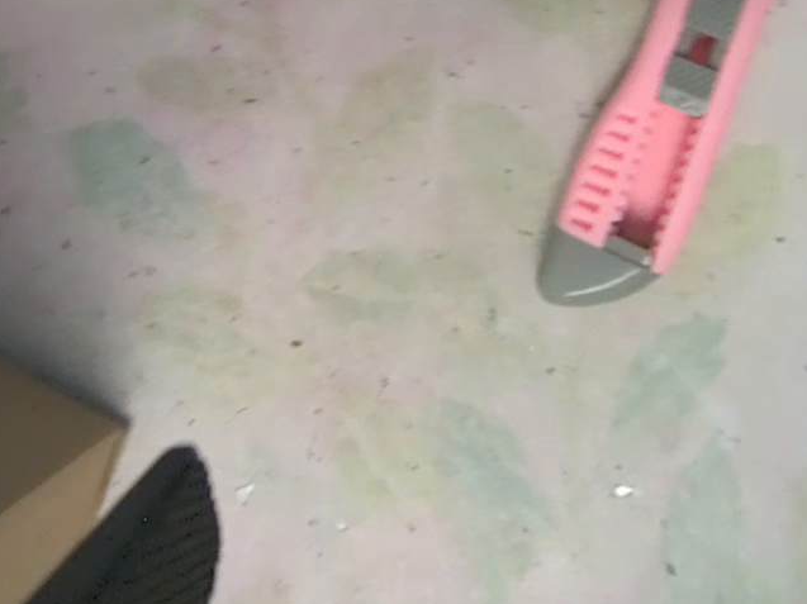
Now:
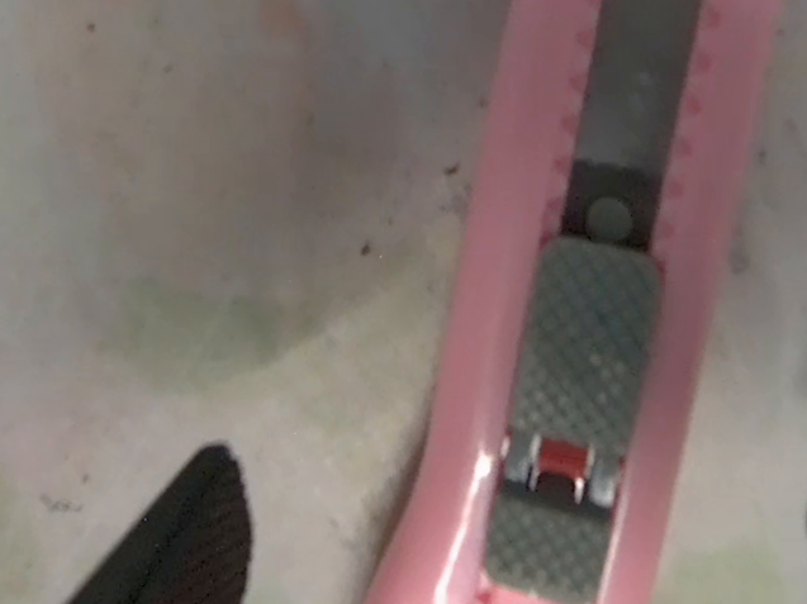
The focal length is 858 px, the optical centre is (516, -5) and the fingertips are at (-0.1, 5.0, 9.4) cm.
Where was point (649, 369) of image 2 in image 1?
[745, 11]
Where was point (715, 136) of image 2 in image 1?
out of view
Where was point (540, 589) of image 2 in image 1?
[682, 103]
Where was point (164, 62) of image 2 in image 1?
out of view
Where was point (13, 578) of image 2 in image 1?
[416, 110]
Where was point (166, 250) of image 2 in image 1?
out of view
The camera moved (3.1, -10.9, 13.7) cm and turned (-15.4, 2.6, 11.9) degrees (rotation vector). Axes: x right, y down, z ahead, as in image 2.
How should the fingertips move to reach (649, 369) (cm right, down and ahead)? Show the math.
In image 1: (745, 11)
Lens distortion: small
Corrected for the turn = (745, 11) rotated by (15.4, -2.6, -11.9) degrees = (686, -267)
Shift in y = -267 - 369 = -636 px
Pixels from centre = -267 - (-5) = -262 px
Depth = (focal length × move down - pixels from centre × move ahead) / shift = (858 × (-10.9) - (-262) × 13.7) / (-636) = (-9352.2 - (-3589.4)) / (-636) = -5762.8 / (-636) = 9.1 cm
Right of the camera ≈ 1.4 cm
Down from the camera ≈ 3.7 cm
Offset = (right, down, depth) - fingertips = (1.4, 3.7, 9.1) - (-0.1, 5.0, 9.4) = (1.5, -1.3, -0.3) cm
Would the fingertips close on that exact spot? maybe
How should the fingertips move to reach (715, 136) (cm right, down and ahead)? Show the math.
In image 1: out of view, so can't triangulate
Estimated depth ≈ 9.3 cm
Right of the camera = (x - centre x) × depth / focal length = (715 - 516) × 9.3 / 858 = 2.2 cm
Down from the camera = (y - centre y) × depth / focal length = (136 - (-5)) × 9.3 / 858 = 1.5 cm
Offset = (right, down, depth) - fingertips = (2.2, 1.5, 9.3) - (-0.1, 5.0, 9.4) = (2.3, -3.5, -0.1) cm
Would the fingertips close on that exact spot? no
